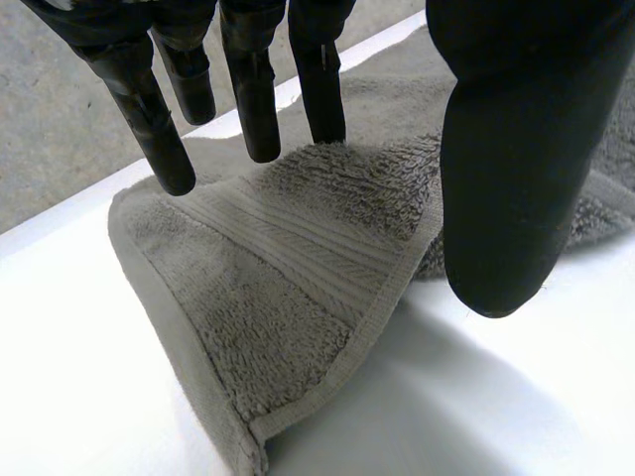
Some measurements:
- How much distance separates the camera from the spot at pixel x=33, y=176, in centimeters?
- around 56.2 cm
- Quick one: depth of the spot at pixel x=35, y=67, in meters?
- around 0.523 m
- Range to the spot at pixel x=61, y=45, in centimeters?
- around 52.7 cm
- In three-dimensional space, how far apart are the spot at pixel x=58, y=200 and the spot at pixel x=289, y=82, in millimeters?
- around 412 mm
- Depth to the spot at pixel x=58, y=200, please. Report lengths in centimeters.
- around 58.6 cm
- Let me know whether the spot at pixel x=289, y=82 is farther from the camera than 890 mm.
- no
